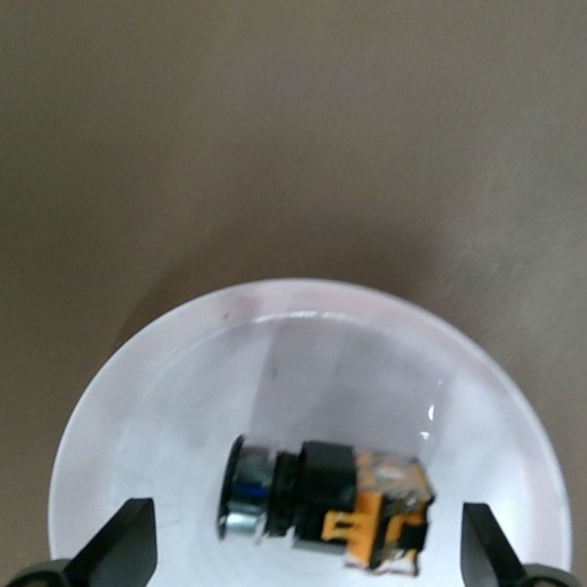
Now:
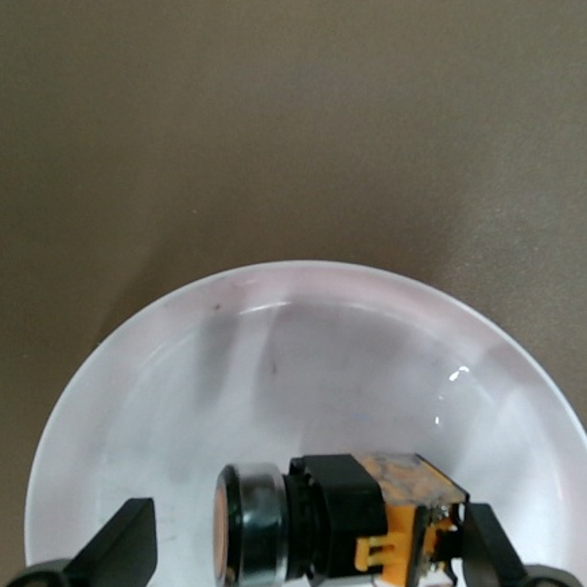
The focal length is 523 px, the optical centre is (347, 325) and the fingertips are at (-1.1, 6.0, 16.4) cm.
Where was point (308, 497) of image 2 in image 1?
[296, 472]
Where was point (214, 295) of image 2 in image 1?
[223, 306]
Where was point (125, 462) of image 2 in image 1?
[140, 450]
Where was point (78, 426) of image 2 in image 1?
[99, 418]
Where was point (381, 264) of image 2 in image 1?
[374, 284]
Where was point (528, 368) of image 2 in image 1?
[502, 383]
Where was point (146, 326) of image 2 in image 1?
[161, 332]
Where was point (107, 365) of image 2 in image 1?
[125, 367]
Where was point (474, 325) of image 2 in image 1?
[454, 343]
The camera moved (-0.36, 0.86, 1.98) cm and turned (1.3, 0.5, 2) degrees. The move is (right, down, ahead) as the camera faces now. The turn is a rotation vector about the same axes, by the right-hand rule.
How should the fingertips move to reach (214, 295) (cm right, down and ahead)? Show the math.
Same point in image 1: (223, 306)
Lens distortion: small
With the camera's turn undone = (223, 306) rotated by (-1.3, -0.5, -2) degrees = (218, 322)
Shift in y = 322 - 295 = 27 px
Pixels from centre = 322 - 325 = -3 px
Depth = (focal length * move down - pixels from centre * move ahead) / shift = (523 * 0.86 - (-3) * 1.98) / 27 = (449.78 - (-5.94)) / 27 = 455.72 / 27 = 16.9 cm
Right of the camera = (x - centre x) * depth / focal length = (214 - 347) * 16.9 / 523 = -4.3 cm
Down from the camera = (y - centre y) * depth / focal length = (295 - 325) * 16.9 / 523 = -1.0 cm
From the fingertips = (right, down, depth) - fingertips = (-4.3, -1.0, 16.9) - (-1.1, 6.0, 16.4) = (-3.2, -7.0, 0.5) cm
If I closed now, would that point be between the fingertips? no
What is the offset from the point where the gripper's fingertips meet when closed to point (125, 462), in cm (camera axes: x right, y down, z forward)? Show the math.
Same point in image 1: (140, 450)
Lens distortion: small
With the camera's turn undone = (140, 450) rotated by (-1.3, -0.5, -2) degrees = (138, 470)
Shift in x = 138 - 125 = 13 px
Pixels from centre = 138 - 347 = -209 px
Depth = (focal length * move right - pixels from centre * move ahead) / shift = (523 * (-0.36) - (-209) * 1.98) / 13 = (-188.28 - (-413.82)) / 13 = 225.54 / 13 = 17.3 cm
Right of the camera = (x - centre x) * depth / focal length = (125 - 347) * 17.3 / 523 = -7.3 cm
Down from the camera = (y - centre y) * depth / focal length = (462 - 325) * 17.3 / 523 = 4.5 cm
From the fingertips = (right, down, depth) - fingertips = (-7.3, 4.5, 17.3) - (-1.1, 6.0, 16.4) = (-6.2, -1.5, 0.9) cm
If I closed now, would that point be between the fingertips? no
